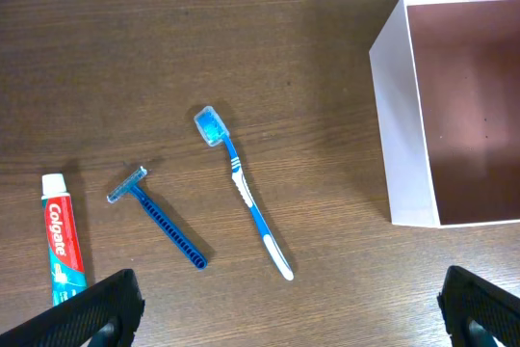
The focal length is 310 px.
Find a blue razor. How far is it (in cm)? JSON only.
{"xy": [129, 186], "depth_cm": 30.2}
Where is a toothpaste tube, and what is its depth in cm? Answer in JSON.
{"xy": [65, 253], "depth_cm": 28.5}
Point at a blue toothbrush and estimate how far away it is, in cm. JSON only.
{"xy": [212, 129], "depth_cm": 30.9}
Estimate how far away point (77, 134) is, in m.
0.315
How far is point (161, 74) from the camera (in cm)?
32.9
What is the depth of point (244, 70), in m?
0.335
